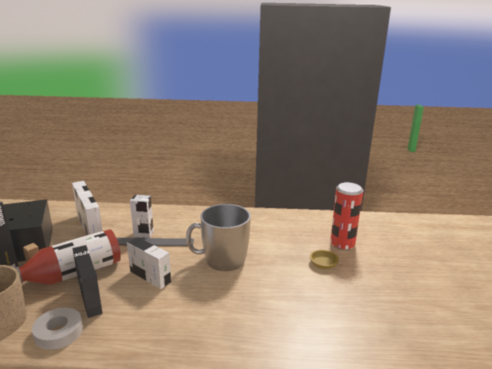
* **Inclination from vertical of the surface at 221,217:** 2°
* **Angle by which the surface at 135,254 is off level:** 90°
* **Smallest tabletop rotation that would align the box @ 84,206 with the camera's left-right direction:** 60°
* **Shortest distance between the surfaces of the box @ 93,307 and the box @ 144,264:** 2.7 inches
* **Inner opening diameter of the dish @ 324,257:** 1.9 inches
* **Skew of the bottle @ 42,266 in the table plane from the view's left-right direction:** 36°
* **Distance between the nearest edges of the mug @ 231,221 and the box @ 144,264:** 2.4 inches
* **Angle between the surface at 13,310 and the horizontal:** 88°
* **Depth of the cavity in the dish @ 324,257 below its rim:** 0.4 inches
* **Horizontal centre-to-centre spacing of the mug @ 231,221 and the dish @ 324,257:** 7.7 inches
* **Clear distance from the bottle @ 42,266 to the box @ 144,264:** 0.9 inches
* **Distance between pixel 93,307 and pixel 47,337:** 3.2 inches
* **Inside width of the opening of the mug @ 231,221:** 3.5 inches
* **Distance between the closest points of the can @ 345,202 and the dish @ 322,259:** 1.3 inches
